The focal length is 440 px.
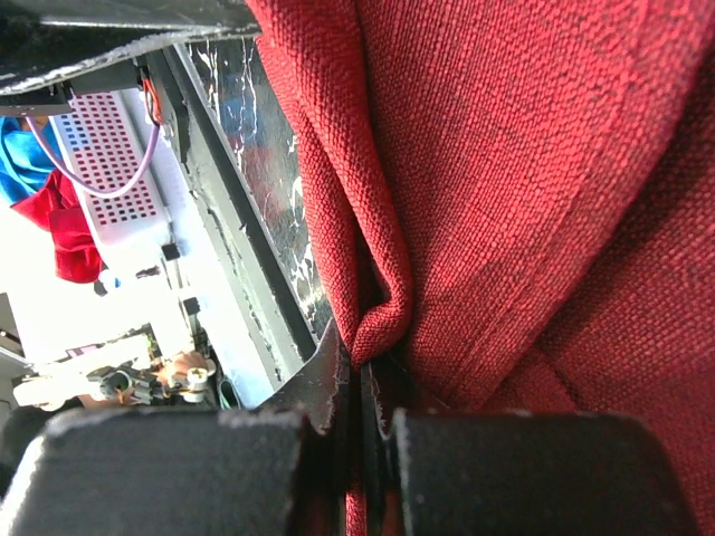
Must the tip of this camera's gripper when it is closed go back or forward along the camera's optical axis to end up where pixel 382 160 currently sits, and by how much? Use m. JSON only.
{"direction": "back", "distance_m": 0.051}

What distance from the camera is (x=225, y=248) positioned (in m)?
0.347

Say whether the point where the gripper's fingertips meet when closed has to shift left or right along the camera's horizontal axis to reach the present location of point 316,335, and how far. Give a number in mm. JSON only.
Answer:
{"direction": "left", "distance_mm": 22}

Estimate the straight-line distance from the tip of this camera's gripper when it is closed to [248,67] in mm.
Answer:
123

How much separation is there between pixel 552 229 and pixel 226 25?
7.6cm

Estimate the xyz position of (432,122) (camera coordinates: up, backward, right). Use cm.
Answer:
(3.0, -8.6, 1.4)

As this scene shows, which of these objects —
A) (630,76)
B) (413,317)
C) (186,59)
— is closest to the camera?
(630,76)

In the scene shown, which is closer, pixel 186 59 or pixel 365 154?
pixel 365 154

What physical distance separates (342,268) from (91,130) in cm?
65.8

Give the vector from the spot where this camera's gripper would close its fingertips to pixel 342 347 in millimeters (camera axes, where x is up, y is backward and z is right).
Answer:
(0, 36, -3)

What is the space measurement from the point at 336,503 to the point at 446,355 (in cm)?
4.4

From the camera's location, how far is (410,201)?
9.6 centimetres

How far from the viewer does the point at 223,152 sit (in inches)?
11.60

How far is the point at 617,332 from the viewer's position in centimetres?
7.3

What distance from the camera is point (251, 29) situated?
0.094 meters

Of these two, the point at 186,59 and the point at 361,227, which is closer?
the point at 361,227

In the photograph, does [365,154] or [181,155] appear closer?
[365,154]

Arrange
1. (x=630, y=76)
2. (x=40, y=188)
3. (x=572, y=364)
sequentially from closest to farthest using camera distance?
(x=630, y=76) < (x=572, y=364) < (x=40, y=188)

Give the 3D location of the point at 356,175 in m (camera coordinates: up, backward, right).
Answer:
(0.021, -0.093, -0.001)

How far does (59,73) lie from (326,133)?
0.065 m

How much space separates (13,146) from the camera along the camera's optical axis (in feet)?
1.912

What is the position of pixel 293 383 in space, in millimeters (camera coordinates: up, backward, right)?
(-23, -91, -14)

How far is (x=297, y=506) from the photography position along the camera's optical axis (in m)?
0.038

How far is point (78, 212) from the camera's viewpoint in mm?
611

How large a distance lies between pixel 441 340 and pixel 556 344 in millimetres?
24

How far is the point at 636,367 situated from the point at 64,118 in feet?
2.340

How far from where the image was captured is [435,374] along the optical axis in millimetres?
102
